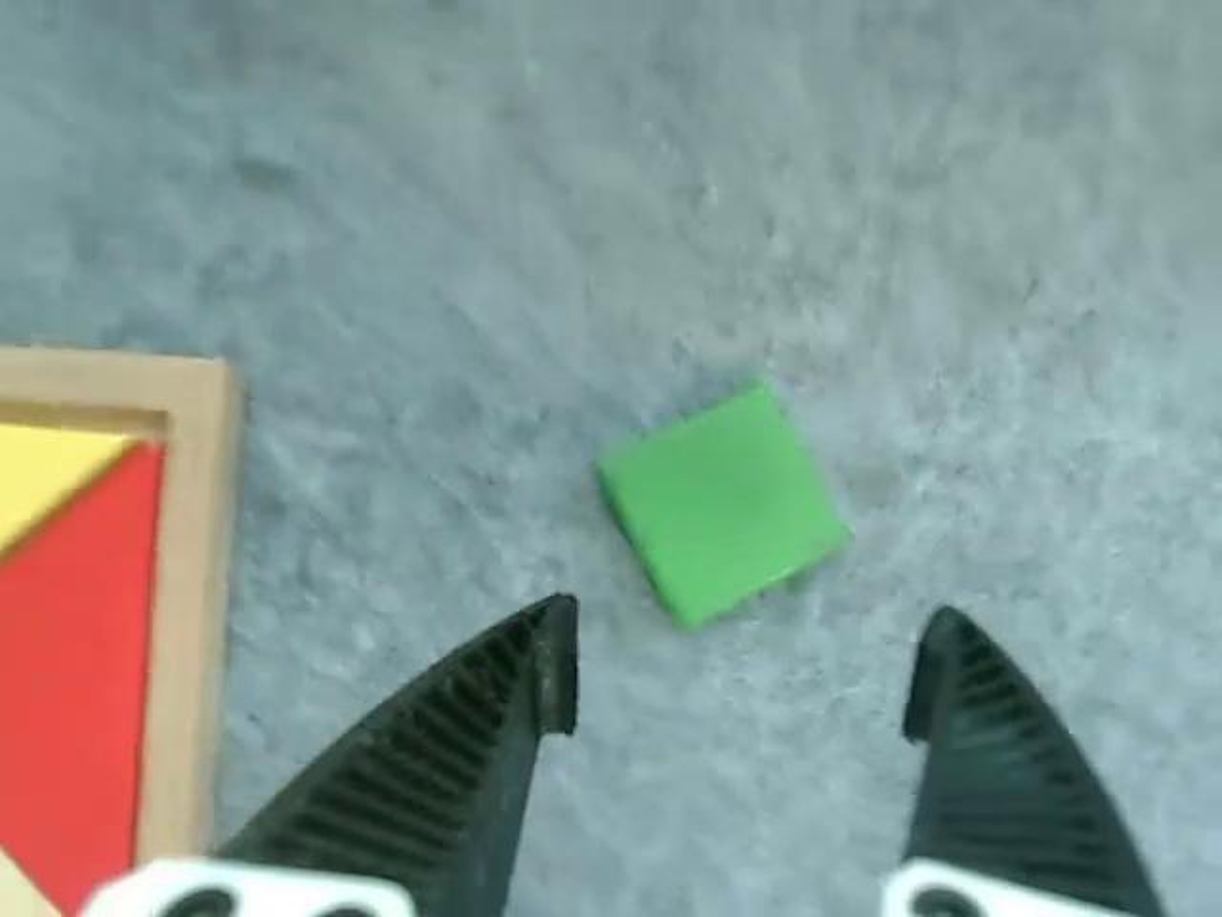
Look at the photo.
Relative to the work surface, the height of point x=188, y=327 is 0.0 inches.
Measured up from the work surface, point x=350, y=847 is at 3.4 inches.
